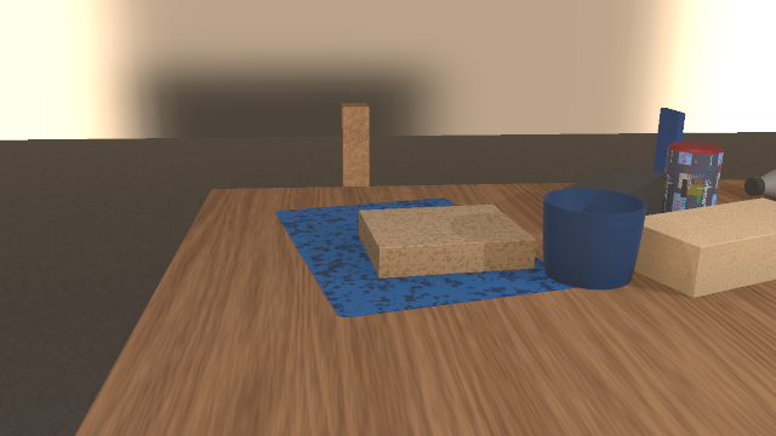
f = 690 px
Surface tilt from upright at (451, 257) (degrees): 0°
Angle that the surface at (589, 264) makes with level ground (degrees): 85°
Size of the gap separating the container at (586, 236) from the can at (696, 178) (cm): 21.8 cm
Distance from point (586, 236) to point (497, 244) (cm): 10.6 cm
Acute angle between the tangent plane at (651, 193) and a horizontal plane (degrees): 90°
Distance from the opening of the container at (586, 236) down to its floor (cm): 8.6 cm
